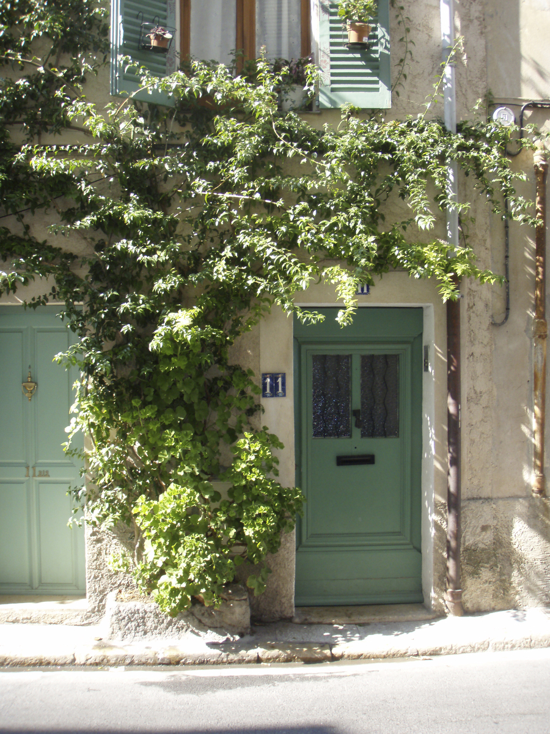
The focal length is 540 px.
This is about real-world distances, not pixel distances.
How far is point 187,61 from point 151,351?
2338mm

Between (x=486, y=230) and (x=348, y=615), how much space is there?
10.7 feet

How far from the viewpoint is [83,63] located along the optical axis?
4.11m

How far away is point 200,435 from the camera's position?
401cm

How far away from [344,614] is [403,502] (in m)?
1.01

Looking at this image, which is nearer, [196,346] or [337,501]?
[196,346]

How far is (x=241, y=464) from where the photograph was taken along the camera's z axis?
377 cm

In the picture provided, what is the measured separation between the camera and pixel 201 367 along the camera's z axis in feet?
13.4

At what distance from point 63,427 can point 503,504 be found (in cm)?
356

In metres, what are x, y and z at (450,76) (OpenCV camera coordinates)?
(1.37, -2.27, 4.25)

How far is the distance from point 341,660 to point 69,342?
3.11 meters

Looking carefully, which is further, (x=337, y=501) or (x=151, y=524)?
(x=337, y=501)

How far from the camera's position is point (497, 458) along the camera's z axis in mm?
4367

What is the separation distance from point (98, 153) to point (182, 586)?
312cm

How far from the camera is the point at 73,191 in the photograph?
4004 millimetres

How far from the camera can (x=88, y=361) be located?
12.2 feet

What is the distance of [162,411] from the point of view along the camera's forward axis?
3.93 meters

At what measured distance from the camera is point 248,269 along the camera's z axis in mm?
3947

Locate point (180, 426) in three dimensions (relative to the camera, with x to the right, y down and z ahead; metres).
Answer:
(-0.69, 0.43, 3.96)

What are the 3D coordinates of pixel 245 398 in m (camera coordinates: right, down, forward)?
(-0.22, 0.23, 4.03)
